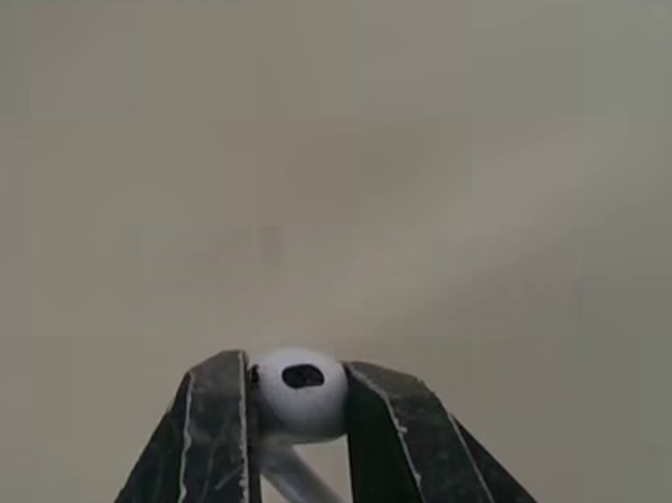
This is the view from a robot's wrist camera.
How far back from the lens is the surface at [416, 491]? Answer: About 6.6 cm
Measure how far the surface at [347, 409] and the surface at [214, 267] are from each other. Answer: About 4.7 cm
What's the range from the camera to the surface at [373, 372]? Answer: About 9.1 cm
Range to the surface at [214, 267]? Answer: About 12.9 cm
